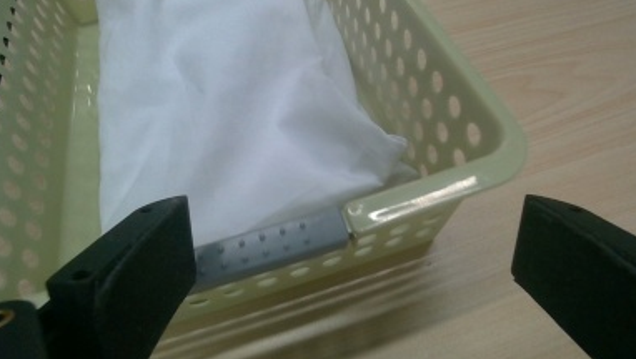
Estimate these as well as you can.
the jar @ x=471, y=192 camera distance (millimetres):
Not in this picture
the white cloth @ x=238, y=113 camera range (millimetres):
200
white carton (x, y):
Not in this picture
